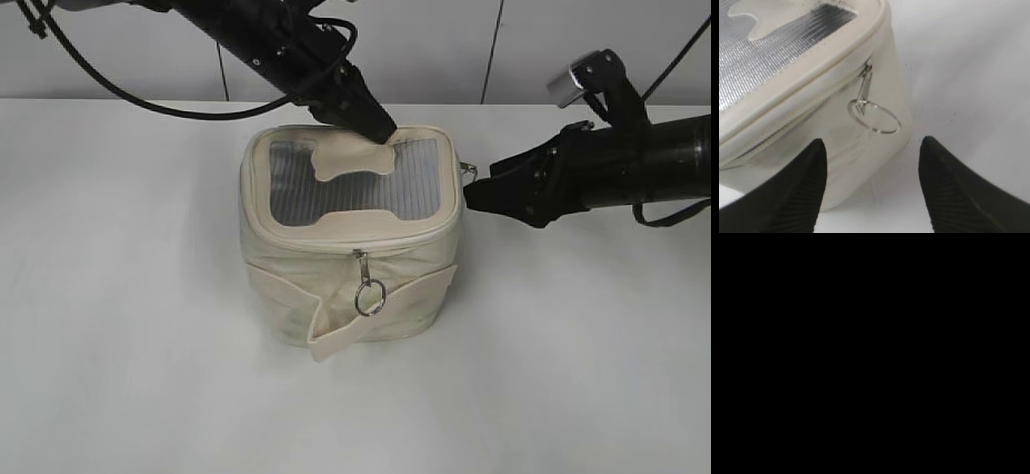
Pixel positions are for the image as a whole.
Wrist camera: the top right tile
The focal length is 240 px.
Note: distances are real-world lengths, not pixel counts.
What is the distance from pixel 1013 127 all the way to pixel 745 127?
0.767ft

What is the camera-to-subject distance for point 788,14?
0.503 ft

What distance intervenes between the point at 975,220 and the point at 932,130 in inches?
7.99

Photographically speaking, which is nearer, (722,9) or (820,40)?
(820,40)

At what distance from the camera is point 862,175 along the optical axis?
8.77 inches

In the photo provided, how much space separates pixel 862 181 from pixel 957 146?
103mm

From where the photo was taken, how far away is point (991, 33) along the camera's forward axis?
0.302 meters

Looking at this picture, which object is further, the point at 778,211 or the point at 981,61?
the point at 981,61

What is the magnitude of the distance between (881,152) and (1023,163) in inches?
5.12

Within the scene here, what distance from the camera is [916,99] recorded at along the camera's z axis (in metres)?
0.286

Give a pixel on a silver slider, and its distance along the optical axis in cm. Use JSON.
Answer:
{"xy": [865, 80], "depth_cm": 13.7}

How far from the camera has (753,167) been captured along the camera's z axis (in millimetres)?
127

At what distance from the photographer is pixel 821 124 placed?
0.140 m

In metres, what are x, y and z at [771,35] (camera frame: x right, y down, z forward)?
(-0.063, -0.044, 0.145)

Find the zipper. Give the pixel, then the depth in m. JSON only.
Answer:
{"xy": [811, 104], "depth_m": 0.115}

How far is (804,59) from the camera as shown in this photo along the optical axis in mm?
117

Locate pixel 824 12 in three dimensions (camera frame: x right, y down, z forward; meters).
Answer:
(-0.030, -0.056, 0.141)

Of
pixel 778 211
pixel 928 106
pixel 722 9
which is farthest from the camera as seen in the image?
pixel 928 106

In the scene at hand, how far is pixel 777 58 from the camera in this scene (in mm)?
127
